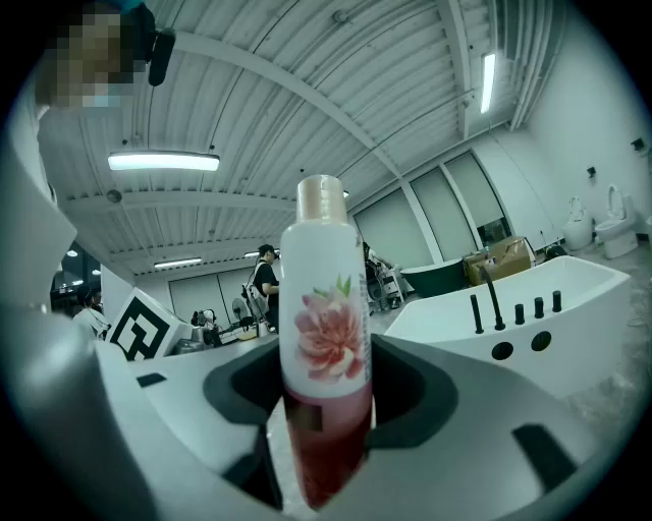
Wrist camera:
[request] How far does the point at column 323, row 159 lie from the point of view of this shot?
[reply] 242.4 cm
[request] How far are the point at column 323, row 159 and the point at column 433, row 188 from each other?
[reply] 273.1 cm
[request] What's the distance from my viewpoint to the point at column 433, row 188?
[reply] 312.0 cm
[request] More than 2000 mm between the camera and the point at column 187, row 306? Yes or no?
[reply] Yes
